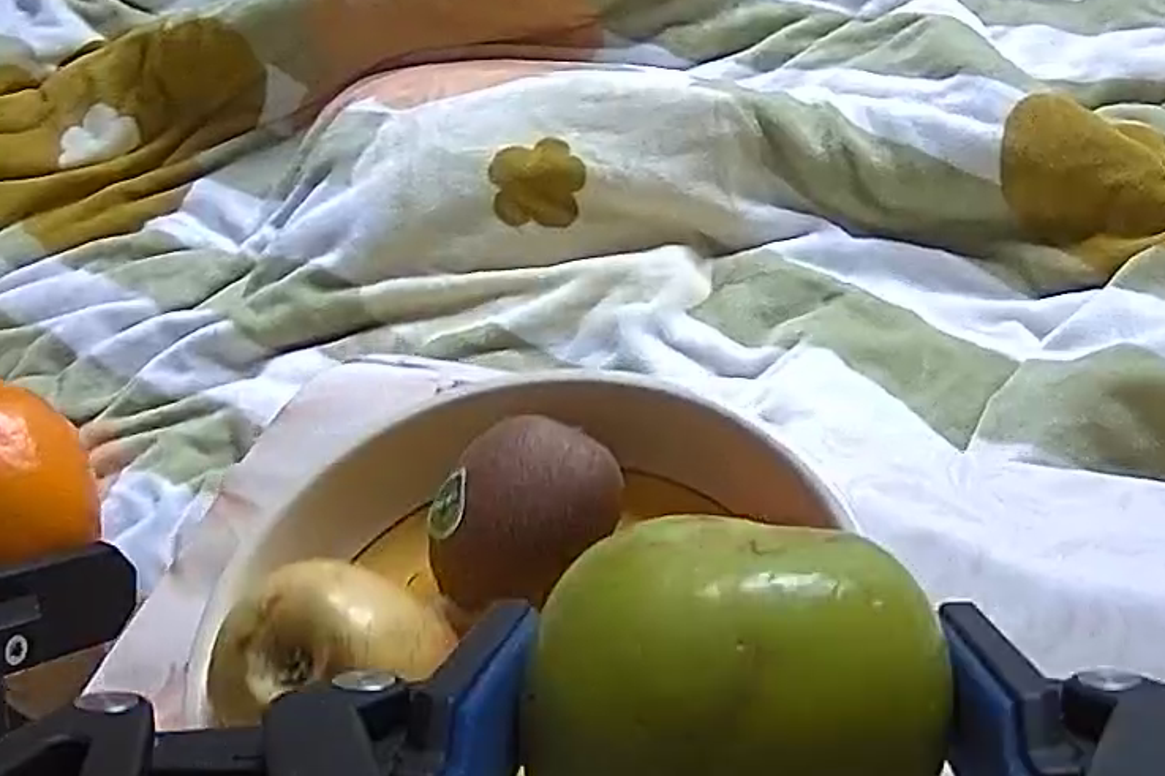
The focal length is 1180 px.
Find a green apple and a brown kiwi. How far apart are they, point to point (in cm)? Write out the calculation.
Green apple: at (732, 719), depth ≈ 10.8 cm
Brown kiwi: at (531, 492), depth ≈ 32.5 cm
Difference in the image plane ≈ 5.5 cm
Depth difference = 32.5 - 10.8 = 21.7 cm
Total distance = √(difference in the image plane² + depth difference²) = √(5.5² + 21.7²) = 22.4 cm
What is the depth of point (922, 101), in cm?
73.9
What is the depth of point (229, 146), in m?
0.894
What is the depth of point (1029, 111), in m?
0.700
